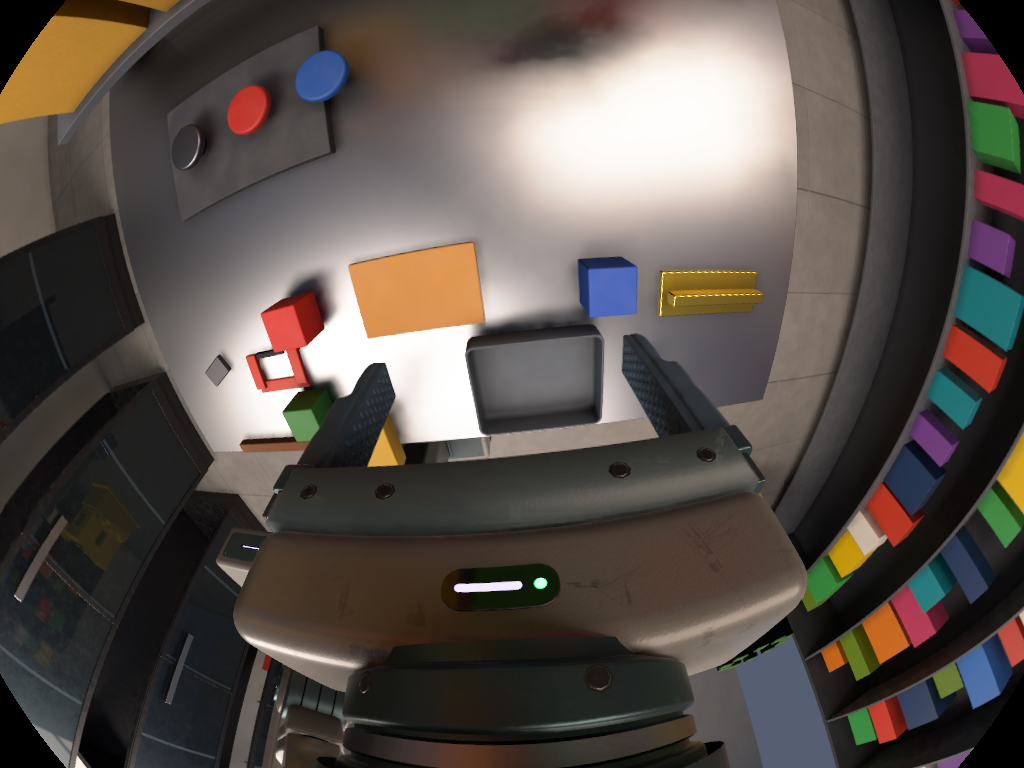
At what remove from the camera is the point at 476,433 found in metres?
0.471

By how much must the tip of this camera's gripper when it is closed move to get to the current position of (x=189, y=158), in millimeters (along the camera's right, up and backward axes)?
(-355, 242, -54)

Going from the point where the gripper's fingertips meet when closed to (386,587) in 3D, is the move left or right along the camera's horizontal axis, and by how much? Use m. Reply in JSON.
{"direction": "left", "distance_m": 0.018}

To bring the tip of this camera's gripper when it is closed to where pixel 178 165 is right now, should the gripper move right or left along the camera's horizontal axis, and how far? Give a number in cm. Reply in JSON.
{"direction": "left", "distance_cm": 37.7}

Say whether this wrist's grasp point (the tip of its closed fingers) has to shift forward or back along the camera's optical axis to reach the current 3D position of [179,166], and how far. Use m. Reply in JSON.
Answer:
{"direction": "forward", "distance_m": 0.055}

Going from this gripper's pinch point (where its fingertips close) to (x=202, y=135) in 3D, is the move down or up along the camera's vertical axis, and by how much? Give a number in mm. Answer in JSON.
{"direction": "up", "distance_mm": 265}

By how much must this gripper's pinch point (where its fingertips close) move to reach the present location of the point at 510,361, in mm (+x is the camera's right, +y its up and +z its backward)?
(1, 18, -250)

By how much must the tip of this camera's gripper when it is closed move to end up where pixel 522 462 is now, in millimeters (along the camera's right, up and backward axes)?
(5, -25, 88)

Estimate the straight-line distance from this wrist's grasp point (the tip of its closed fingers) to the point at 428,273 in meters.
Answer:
0.231

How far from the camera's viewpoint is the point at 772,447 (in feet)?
5.310

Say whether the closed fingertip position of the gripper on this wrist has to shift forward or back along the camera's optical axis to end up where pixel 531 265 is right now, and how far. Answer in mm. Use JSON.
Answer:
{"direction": "forward", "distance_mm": 194}

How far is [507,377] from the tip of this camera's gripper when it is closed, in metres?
0.261

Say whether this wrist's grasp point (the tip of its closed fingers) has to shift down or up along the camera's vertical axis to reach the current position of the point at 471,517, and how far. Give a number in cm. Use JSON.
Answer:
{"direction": "down", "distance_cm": 3.4}

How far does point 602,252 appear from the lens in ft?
1.153

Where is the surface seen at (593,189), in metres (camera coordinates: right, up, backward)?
(0.083, 0.197, -0.316)

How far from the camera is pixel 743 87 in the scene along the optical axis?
0.239 metres

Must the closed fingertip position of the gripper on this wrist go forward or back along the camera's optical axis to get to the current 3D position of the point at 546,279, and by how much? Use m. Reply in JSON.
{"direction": "forward", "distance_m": 0.203}

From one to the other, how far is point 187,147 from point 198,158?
0.023 meters

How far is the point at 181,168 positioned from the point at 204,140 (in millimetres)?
43
